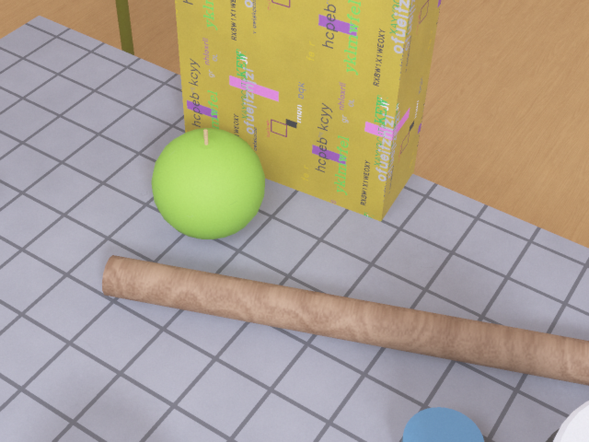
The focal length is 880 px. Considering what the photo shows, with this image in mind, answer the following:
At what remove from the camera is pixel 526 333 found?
1.614 ft

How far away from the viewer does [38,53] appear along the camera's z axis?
71.7cm

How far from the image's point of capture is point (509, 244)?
57.7 cm

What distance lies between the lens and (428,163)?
1.899m

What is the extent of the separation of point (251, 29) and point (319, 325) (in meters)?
0.183

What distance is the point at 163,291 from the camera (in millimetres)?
515

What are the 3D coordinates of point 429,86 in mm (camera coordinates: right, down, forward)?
(320, -320, 2099)

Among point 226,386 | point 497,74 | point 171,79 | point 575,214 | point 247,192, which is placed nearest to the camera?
point 226,386

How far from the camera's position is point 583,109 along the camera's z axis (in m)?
2.050

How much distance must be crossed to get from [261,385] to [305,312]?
4.7 cm

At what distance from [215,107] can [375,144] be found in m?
0.117

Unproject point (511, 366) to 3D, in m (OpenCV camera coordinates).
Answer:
(0.120, 0.080, 0.491)

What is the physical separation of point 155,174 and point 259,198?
0.066 meters

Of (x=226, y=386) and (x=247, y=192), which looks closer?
(x=226, y=386)

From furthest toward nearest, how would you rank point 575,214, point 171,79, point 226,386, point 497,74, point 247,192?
1. point 497,74
2. point 575,214
3. point 171,79
4. point 247,192
5. point 226,386

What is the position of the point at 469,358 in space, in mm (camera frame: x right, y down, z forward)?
(98, 77, 494)

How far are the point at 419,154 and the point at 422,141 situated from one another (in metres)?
0.046

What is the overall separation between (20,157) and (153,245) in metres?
0.132

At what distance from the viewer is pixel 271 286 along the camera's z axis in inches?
20.18

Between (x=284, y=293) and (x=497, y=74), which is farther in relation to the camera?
(x=497, y=74)

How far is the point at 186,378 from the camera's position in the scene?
49.6cm

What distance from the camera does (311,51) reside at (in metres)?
0.525
